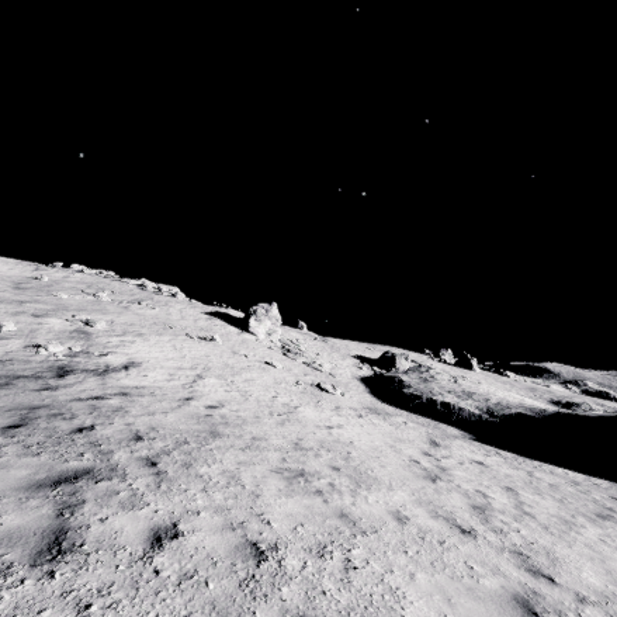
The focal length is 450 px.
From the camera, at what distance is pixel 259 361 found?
27904mm

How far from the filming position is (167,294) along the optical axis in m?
42.8

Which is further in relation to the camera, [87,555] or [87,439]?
[87,439]

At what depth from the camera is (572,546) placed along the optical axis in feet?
27.3

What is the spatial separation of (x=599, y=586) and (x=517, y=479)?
878 centimetres

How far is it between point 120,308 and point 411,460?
2550cm

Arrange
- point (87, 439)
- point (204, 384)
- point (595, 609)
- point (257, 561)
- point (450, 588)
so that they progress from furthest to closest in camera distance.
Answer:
point (204, 384), point (87, 439), point (595, 609), point (450, 588), point (257, 561)

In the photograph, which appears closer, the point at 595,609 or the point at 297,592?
the point at 297,592

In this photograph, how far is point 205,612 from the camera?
12.8ft

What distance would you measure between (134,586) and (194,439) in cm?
533

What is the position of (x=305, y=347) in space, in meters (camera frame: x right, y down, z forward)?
(-0.44, 3.50, 38.85)

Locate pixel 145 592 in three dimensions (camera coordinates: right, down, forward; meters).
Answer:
(-1.49, 2.59, 3.96)

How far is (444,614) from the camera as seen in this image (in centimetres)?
483

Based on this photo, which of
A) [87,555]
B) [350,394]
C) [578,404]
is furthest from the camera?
[578,404]

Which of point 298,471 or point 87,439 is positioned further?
point 298,471

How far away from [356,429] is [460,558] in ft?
32.3

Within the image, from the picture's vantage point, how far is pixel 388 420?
22.0 metres

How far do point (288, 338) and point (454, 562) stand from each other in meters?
34.2

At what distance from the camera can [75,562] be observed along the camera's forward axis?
414 cm

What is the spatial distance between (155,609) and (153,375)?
1385 cm

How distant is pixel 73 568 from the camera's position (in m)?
4.05

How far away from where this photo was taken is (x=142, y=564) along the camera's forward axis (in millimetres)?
4368

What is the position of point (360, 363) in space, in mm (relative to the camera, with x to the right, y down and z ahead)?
(4494, 5128, 41884)
